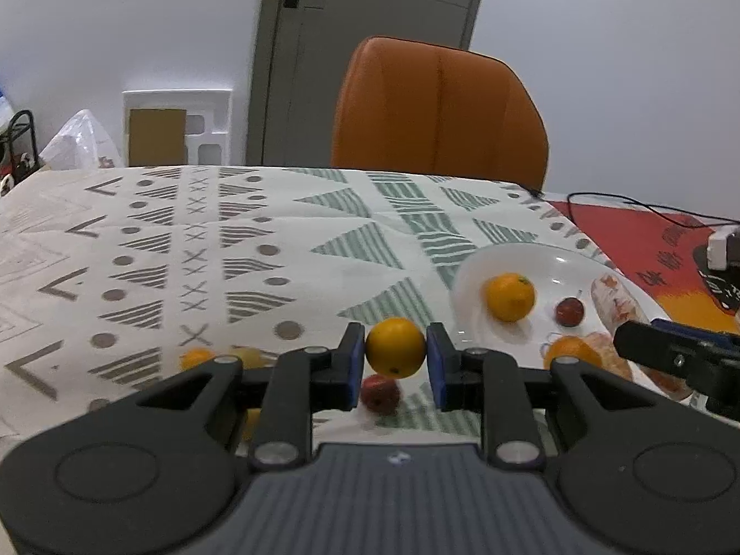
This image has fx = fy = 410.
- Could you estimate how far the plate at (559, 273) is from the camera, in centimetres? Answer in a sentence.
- Looking through the camera, the plate at (559, 273) is about 34.9 centimetres away.
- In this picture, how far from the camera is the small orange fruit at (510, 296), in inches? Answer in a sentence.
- Measured from the camera, the small orange fruit at (510, 296) is 11.7 inches away.
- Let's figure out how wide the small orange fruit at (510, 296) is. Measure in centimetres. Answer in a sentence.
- The real-world width of the small orange fruit at (510, 296) is close to 3.9 centimetres.
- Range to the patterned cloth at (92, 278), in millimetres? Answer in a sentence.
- The z-distance from the camera to the patterned cloth at (92, 278) is 250 millimetres.
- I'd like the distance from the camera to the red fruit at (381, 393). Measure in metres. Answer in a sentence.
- The red fruit at (381, 393) lies at roughly 0.219 metres from the camera.
